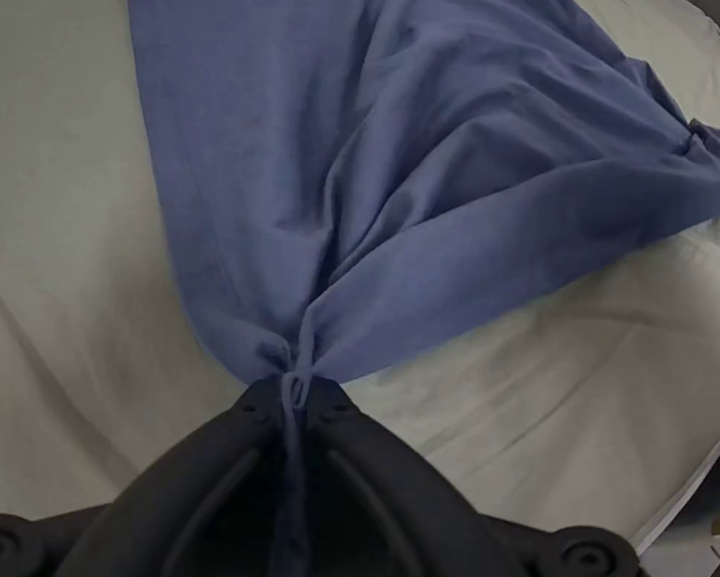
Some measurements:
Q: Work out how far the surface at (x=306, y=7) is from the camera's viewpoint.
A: 0.306 m
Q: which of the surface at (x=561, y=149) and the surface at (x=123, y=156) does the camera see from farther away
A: the surface at (x=561, y=149)
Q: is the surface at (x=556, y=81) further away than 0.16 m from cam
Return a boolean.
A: true
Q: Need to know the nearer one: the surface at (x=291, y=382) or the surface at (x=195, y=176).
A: the surface at (x=291, y=382)
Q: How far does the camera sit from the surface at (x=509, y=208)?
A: 0.194 m
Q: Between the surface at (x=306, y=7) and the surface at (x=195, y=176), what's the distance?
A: 0.215 m
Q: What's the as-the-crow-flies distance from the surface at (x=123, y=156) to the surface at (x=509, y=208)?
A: 0.216 m
